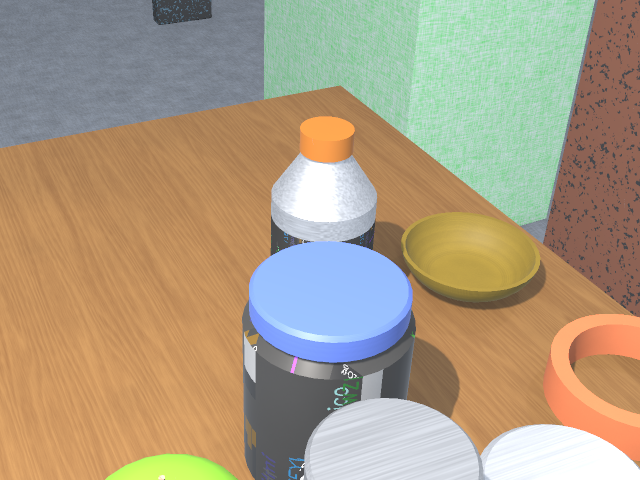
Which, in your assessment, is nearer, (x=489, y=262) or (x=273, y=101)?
(x=489, y=262)

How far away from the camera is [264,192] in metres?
0.67

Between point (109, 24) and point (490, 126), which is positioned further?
point (109, 24)

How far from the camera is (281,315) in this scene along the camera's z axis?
0.37 meters

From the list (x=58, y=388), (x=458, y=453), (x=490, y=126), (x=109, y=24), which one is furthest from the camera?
(x=109, y=24)

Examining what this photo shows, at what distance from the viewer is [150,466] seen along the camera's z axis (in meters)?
0.34

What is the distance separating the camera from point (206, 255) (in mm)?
595

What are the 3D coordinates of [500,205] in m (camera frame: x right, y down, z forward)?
(0.461, -0.088, 2.164)

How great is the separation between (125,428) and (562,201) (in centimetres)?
78.4

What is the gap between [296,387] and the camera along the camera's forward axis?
1.211 ft

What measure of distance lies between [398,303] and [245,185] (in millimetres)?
323

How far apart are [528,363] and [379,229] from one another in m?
0.17

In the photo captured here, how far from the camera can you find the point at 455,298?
54.4 cm

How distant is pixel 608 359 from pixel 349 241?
0.18 metres

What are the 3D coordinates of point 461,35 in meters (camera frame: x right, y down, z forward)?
(0.303, -0.437, 1.813)

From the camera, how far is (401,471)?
317 millimetres

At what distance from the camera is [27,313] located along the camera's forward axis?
1.756 feet
